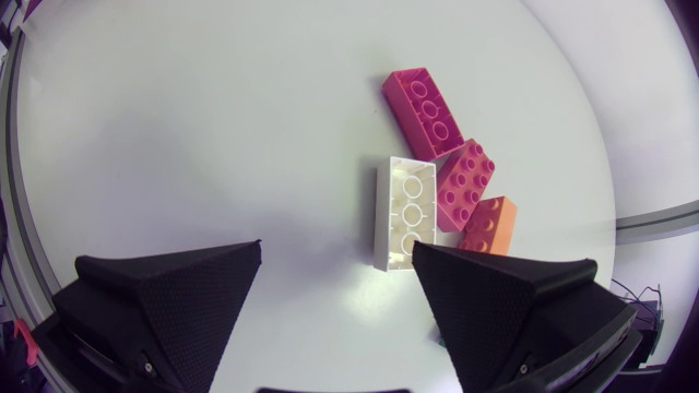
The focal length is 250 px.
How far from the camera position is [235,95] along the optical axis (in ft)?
0.46

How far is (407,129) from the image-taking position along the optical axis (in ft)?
0.52

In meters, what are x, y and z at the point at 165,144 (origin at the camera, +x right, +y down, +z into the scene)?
(-0.107, -0.024, 0.124)

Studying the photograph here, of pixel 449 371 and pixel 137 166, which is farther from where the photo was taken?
pixel 449 371

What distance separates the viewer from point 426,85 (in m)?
0.16

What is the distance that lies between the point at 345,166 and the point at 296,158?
3.0cm

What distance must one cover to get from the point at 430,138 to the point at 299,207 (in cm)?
9.3

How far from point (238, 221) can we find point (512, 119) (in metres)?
0.27

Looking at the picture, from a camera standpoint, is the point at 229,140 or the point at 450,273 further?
the point at 229,140

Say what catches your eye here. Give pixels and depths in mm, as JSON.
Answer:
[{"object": "white brick", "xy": [403, 213], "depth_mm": 135}, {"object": "long red brick", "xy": [425, 109], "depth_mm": 156}]

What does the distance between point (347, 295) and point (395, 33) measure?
209 mm

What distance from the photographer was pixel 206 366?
0.06 metres

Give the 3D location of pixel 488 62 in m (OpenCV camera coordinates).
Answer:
(0.166, -0.136, 0.218)

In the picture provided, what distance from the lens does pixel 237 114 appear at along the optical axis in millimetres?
139

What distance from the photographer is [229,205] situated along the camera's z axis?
12.9 cm

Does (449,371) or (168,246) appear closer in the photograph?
(168,246)

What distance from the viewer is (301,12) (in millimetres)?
166

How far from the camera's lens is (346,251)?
14.2cm
